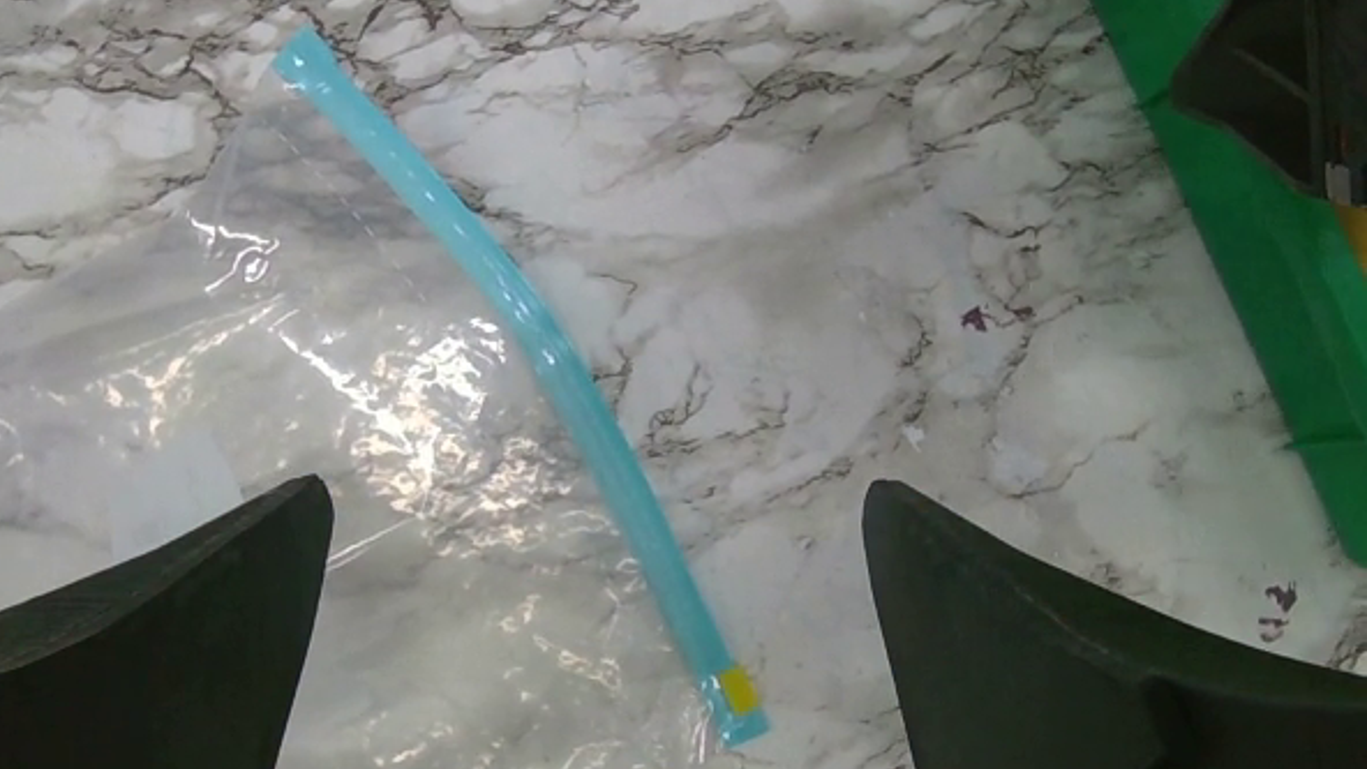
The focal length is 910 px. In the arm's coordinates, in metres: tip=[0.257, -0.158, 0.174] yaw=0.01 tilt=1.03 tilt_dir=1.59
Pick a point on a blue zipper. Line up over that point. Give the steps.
Blue zipper: at (308, 63)
Where the gripper would land: (617, 512)
Gap right in the picture ≈ -0.090 m
Gap up in the picture ≈ 0.128 m
Picture right, in the arm's axes = (cos(yaw), sin(yaw)) = (cos(0.01), sin(0.01)) = (1.000, 0.010)
Picture up, in the arm's axes = (-sin(yaw), cos(yaw)) = (-0.010, 1.000)
Move = gap right × picture right + gap up × picture up = -0.090 × (1.000, 0.010) + 0.128 × (-0.010, 1.000) = (-0.091, 0.127) m
Goal = tip + move = (0.257, -0.158) + (-0.091, 0.127) = (0.166, -0.031) m
Distance to move = √((-0.091)² + 0.127²) = 0.156 m
Lined up before the move (within 0.02 m)? 0.156 ≥ 0.02, so no
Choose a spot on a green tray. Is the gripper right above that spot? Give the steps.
Green tray: at (1278, 241)
Where the gripper would land: (617, 512)
Gap right in the picture ≈ 0.192 m
Gap up in the picture ≈ 0.077 m
Picture right, in the arm's axes = (cos(yaw), sin(yaw)) = (cos(0.01), sin(0.01)) = (1.000, 0.010)
Picture up, in the arm's axes = (-sin(yaw), cos(yaw)) = (-0.010, 1.000)
Move = gap right × picture right + gap up × picture up = 0.192 × (1.000, 0.010) + 0.077 × (-0.010, 1.000) = (0.191, 0.079) m
Goal = tip + move = (0.257, -0.158) + (0.191, 0.079) = (0.448, -0.079) m
Distance to move = √(0.191² + 0.079²) = 0.207 m
Lined up (within 0.02 m)? 0.207 ≥ 0.02, so no
